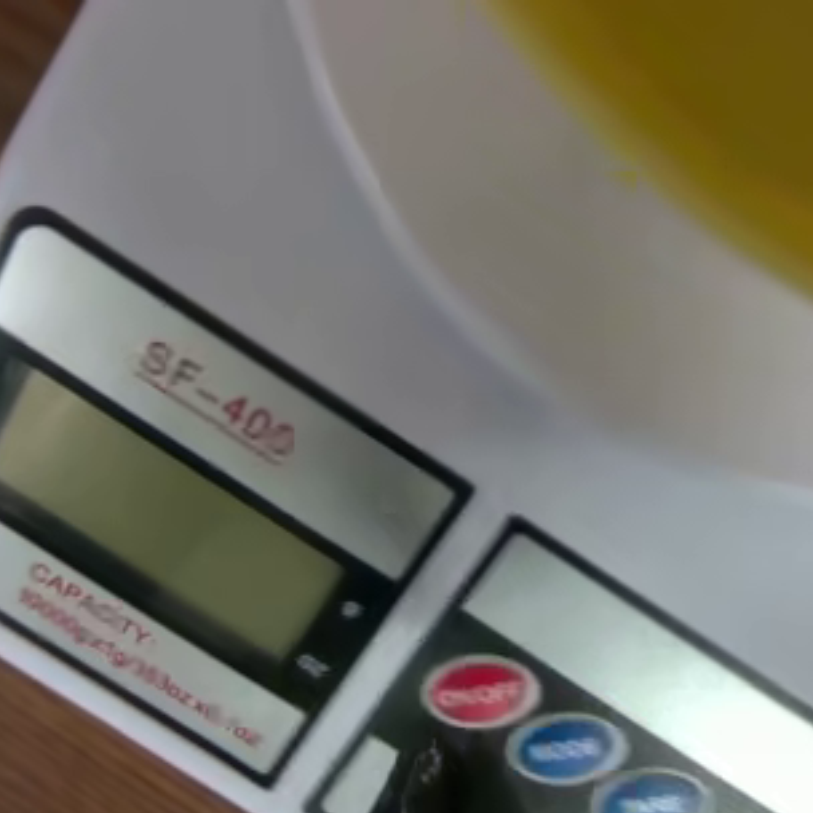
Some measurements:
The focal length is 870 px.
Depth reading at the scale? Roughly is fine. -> 12 cm
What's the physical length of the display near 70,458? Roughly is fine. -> 5 cm
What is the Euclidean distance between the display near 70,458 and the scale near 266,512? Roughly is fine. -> 3 cm
